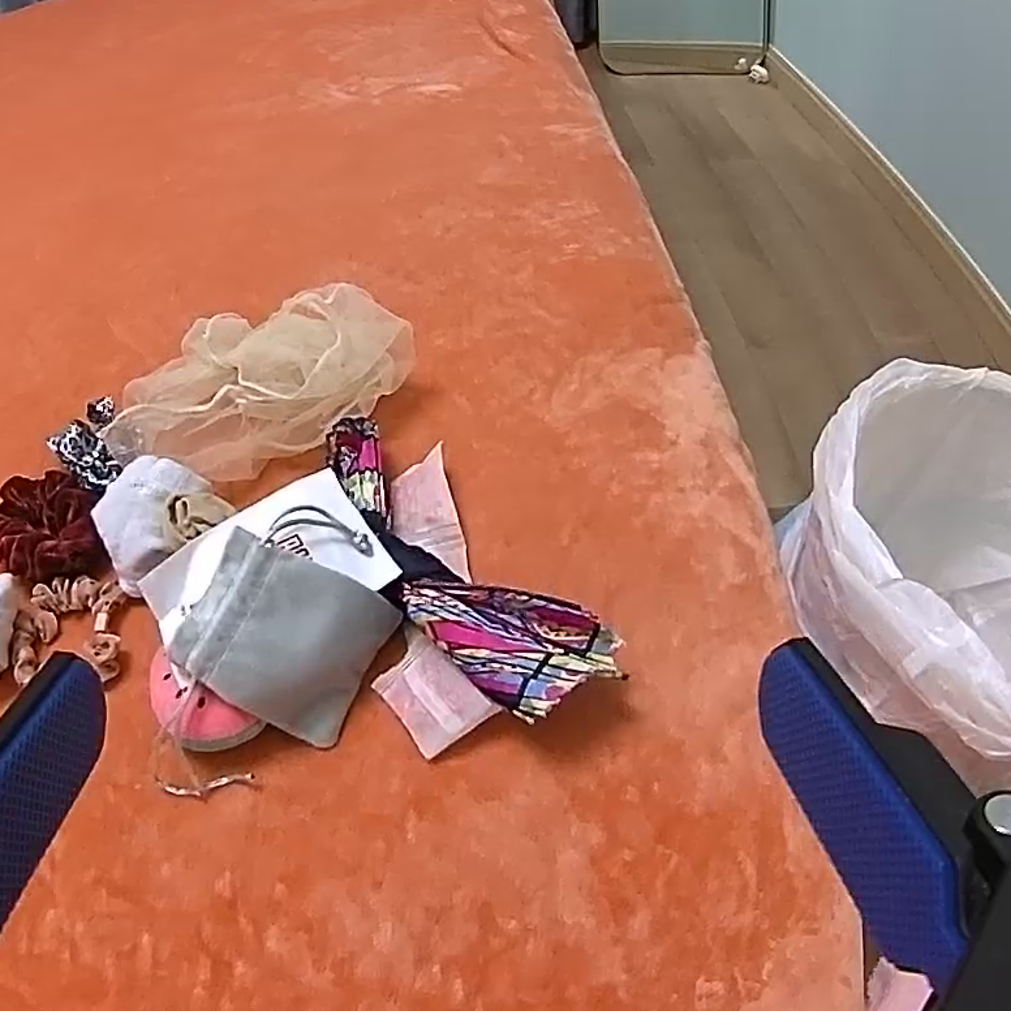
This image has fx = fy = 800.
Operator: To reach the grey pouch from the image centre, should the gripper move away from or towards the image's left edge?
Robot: towards
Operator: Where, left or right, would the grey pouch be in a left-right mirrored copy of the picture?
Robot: right
